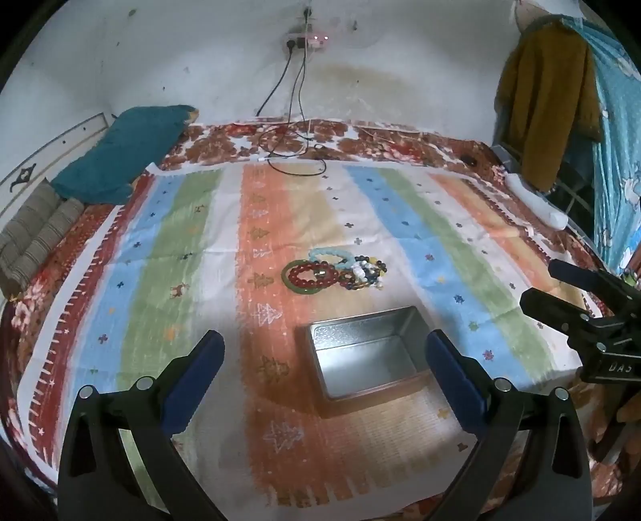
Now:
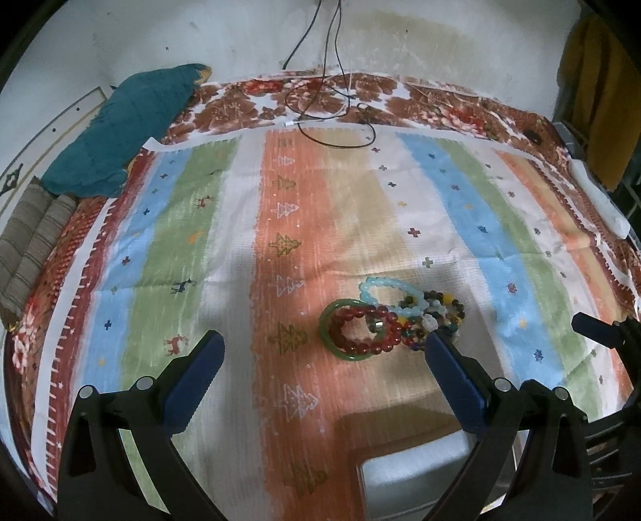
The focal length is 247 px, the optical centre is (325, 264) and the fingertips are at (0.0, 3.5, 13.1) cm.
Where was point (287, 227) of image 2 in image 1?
[260, 223]
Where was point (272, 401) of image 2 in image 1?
[249, 313]
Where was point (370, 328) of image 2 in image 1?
[316, 275]
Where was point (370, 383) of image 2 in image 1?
[317, 307]
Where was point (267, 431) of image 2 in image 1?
[245, 332]
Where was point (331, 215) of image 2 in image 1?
[291, 217]
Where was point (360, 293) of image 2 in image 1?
[310, 257]
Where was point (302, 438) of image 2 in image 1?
[270, 338]
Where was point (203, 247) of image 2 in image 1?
[200, 235]
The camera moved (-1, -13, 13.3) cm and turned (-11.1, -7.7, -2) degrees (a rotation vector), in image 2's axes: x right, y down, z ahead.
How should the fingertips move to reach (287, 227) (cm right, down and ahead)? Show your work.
Match in image 1: (260, 223)
Lens distortion: small
With the camera's turn undone = (260, 223) rotated by (11.1, 7.7, 2) degrees = (294, 171)
Shift in y = 171 − 227 = -56 px
Pixels from centre = 171 − 264 = -93 px
Depth = (focal length × move down − pixels from centre × move ahead) ÷ shift = (247 × (-13) − (-93) × 13.3) ÷ (-56) = (-3211 − (-1236.9)) ÷ (-56) = -1974.1 ÷ (-56) = 35.3 cm
Right of the camera ≈ -5.5 cm
Down from the camera ≈ -5.5 cm
From the fingertips = (right, down, depth) − fingertips = (-5.5, -5.5, 35.3) − (0.0, 3.5, 13.1) = (-5.5, -9.0, 22.2) cm
If I closed now, would that point be between the fingertips? no
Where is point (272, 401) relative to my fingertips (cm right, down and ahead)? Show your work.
Match in image 1: (249, 313)
Lens distortion: too large to triangulate
Estimated depth ≈ 21.1 cm
Right of the camera ≈ -5.2 cm
Down from the camera ≈ 13.4 cm
From the fingertips = (right, down, depth) − fingertips = (-5.2, 13.4, 21.1) − (0.0, 3.5, 13.1) = (-5.2, 9.9, 8.0) cm
If I closed now, would that point be between the fingertips? no
